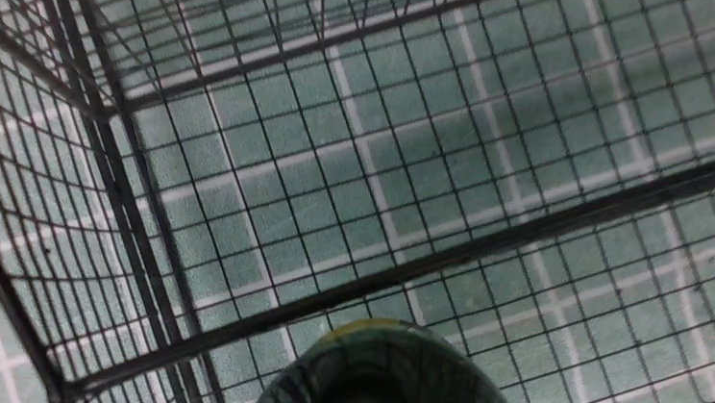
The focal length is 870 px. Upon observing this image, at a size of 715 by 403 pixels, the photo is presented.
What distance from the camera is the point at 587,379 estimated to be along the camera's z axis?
0.310 meters

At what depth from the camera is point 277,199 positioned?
31.0 cm

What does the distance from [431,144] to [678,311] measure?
0.109 m

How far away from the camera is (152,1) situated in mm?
317

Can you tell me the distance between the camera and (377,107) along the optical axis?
0.319 m

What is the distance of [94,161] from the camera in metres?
0.310

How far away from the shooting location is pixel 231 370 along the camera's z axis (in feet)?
0.998

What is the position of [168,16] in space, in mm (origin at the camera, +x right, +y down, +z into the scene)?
(-67, -65, 317)

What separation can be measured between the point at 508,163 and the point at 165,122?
0.409ft

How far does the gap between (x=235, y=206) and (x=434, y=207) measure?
7.2 centimetres

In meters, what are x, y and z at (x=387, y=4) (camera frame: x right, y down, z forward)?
(0.011, -0.072, 0.324)

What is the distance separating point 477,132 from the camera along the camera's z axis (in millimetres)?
318

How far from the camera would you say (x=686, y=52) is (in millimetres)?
328

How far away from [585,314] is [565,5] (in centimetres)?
11.4

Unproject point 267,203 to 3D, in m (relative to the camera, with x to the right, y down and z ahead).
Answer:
(-0.032, 0.001, 0.309)

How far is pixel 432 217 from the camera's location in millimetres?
314

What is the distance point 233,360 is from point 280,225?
5.1 cm

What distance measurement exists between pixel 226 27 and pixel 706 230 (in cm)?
19.0
